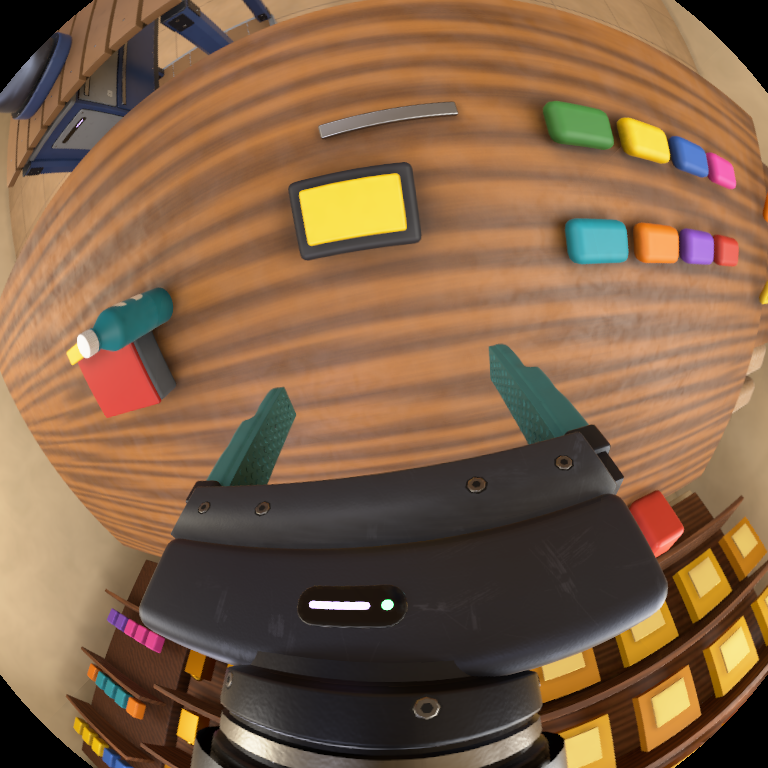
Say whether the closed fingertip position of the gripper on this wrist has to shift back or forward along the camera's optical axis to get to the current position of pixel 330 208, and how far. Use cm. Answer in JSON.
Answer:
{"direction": "forward", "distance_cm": 8.8}

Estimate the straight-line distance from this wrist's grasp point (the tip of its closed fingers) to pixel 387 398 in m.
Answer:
0.260

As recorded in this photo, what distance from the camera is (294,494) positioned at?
6.5 cm

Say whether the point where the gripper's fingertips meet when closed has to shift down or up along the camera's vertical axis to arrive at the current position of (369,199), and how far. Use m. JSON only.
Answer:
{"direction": "up", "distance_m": 0.174}

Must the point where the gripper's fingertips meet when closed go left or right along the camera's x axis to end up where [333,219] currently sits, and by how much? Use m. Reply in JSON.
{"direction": "left", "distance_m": 0.050}

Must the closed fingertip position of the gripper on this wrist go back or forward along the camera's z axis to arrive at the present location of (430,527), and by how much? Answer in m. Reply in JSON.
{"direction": "back", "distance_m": 0.102}

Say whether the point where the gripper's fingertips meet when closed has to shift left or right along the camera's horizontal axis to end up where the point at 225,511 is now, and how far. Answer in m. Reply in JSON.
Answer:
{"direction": "left", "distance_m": 0.043}

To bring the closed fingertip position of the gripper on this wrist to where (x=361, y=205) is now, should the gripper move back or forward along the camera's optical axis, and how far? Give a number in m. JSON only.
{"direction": "forward", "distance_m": 0.087}

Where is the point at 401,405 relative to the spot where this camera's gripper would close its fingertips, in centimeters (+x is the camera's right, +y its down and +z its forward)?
(2.4, 3.2, 26.5)

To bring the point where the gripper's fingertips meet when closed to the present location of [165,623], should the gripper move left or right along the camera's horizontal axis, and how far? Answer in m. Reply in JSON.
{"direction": "left", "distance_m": 0.047}

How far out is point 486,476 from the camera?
5.8 cm

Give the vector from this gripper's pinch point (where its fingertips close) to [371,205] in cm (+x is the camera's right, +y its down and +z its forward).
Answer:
(-1.3, -16.9, 8.7)

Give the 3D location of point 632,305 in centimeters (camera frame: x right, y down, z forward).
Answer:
(38.9, -12.3, 32.5)

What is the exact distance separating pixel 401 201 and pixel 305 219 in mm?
95

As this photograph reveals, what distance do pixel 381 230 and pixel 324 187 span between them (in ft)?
0.235

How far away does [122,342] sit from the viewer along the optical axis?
0.248 meters

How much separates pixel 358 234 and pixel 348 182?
0.178 feet

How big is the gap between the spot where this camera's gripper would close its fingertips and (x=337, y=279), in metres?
0.225

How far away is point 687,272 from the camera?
28.1 centimetres

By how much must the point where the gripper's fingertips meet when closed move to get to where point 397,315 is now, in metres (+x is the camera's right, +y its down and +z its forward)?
(0.016, -0.084, 0.200)
